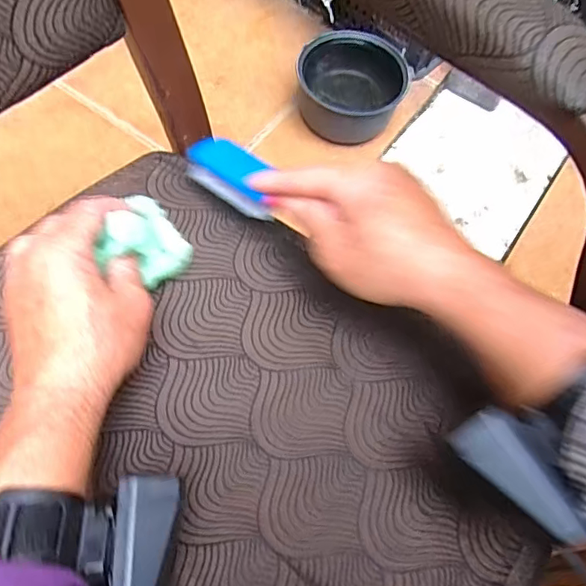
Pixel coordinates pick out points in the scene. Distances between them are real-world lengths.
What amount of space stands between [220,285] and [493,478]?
0.724 ft

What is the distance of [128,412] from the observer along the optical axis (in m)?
0.357

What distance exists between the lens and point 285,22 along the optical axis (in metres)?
1.092

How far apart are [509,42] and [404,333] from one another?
0.195 metres

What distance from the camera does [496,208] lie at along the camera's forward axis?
93.3cm

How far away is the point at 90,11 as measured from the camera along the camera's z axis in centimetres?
32.8

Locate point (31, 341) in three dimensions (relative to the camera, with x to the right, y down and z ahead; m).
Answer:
(-0.135, 0.025, 0.275)

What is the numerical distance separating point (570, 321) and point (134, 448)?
0.269 meters

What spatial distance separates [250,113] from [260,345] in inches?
29.41

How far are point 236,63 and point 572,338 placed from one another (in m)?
0.968

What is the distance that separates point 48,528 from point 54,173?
83.1 centimetres

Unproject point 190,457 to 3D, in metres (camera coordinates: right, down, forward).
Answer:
(-0.067, 0.107, 0.349)

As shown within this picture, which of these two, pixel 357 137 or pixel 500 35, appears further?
pixel 357 137

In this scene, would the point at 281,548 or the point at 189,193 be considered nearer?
the point at 281,548

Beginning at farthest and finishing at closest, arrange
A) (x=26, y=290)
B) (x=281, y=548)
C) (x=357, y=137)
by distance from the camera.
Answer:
(x=357, y=137), (x=281, y=548), (x=26, y=290)

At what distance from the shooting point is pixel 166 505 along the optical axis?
261mm

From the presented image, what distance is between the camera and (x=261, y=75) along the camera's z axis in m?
1.053

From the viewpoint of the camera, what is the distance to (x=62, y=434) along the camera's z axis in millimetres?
252

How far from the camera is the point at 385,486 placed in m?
0.343

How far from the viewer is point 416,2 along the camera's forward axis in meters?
0.260

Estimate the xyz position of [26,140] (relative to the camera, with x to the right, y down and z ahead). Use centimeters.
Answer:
(-47.9, -27.5, 96.0)

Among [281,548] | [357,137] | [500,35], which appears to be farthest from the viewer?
[357,137]
